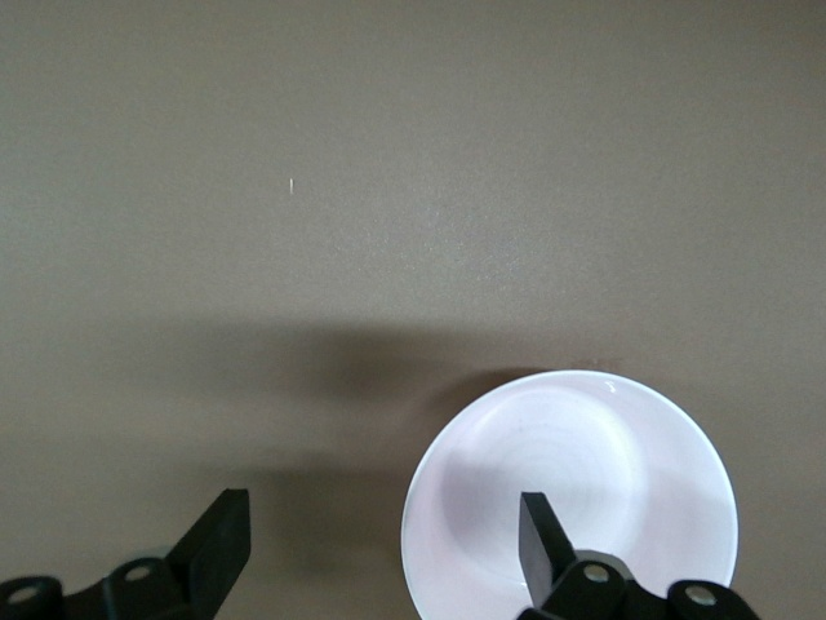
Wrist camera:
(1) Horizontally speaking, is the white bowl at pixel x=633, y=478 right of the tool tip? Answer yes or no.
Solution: Yes
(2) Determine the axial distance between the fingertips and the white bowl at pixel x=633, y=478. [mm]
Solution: 50
